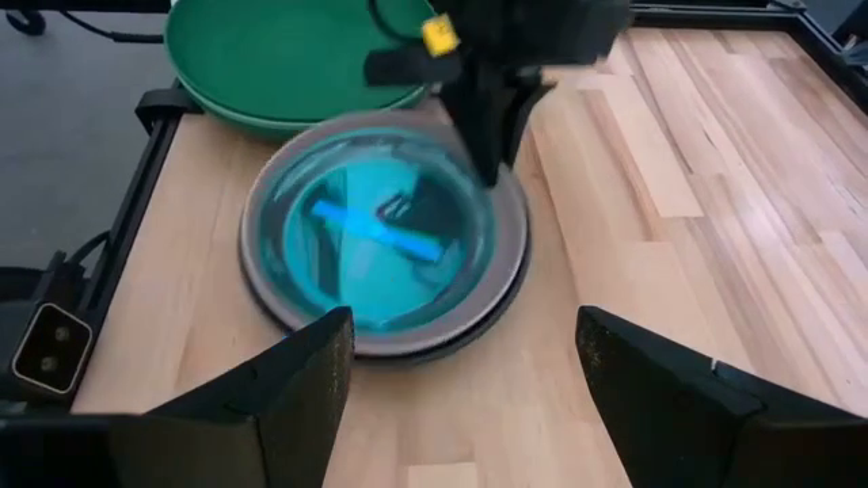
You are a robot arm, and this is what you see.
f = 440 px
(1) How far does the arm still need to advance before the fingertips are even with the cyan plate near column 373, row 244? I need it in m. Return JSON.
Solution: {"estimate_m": 0.182}
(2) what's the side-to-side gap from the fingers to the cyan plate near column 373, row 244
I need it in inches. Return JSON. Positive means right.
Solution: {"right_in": -1.9}
